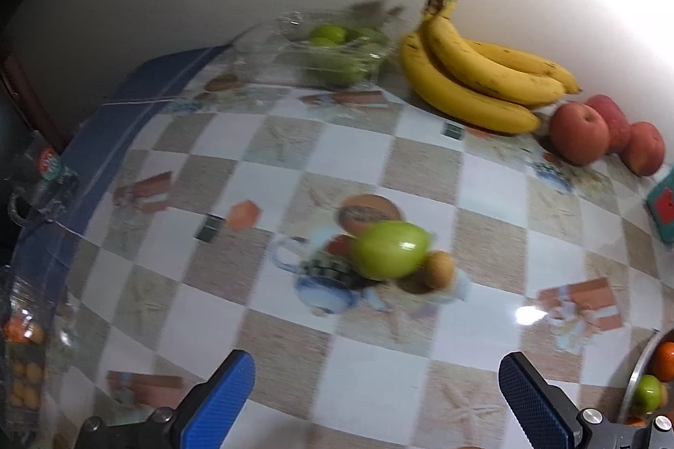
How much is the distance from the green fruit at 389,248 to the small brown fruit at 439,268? Going straight from the green fruit at 389,248 to the small brown fruit at 439,268 covers 0.037 m.
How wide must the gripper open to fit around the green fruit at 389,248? To fit around the green fruit at 389,248, the fingers should spread 0.054 m.
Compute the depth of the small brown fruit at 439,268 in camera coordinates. The distance between the lens and the small brown fruit at 439,268 is 0.194 m.
